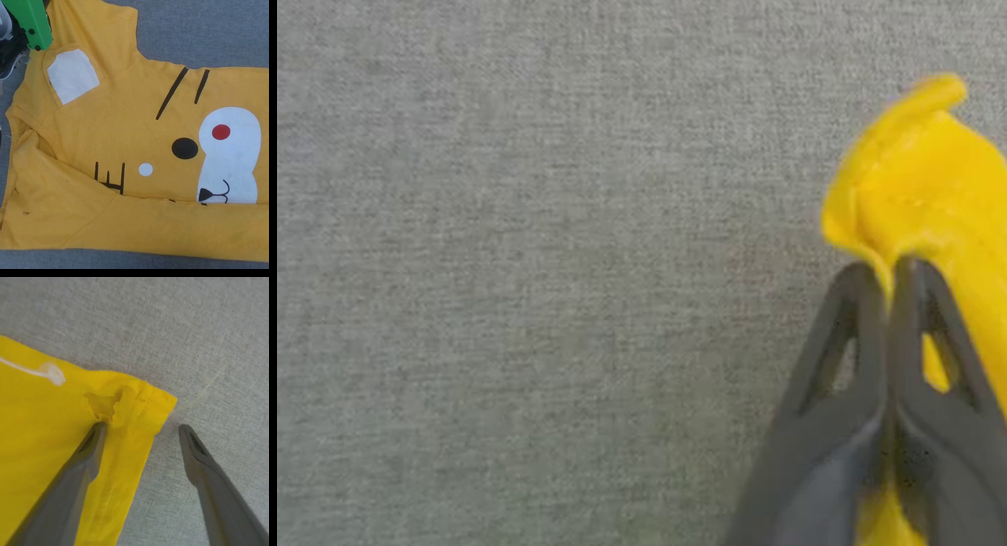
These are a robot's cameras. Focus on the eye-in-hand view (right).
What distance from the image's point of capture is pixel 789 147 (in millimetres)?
154

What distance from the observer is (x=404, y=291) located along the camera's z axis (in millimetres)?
148

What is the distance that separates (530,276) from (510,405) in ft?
0.071

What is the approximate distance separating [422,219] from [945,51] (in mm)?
104

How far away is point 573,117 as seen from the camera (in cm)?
15.7

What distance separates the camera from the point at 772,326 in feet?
0.469

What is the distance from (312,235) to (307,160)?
1.4 centimetres

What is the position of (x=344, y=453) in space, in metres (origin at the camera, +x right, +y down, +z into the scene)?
(-0.043, 0.027, 0.140)

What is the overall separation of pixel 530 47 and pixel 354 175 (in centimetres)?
3.8

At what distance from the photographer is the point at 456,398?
142 mm

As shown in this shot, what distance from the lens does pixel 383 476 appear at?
0.139m

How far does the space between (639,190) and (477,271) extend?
0.030m

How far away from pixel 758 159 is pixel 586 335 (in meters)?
0.044

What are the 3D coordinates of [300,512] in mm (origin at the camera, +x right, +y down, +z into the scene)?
(-48, 35, 138)

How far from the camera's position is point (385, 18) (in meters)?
0.166

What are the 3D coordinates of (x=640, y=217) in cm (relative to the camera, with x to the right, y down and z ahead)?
(0.0, -1.0, 15.1)

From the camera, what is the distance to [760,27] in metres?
0.164

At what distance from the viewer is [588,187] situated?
153 millimetres
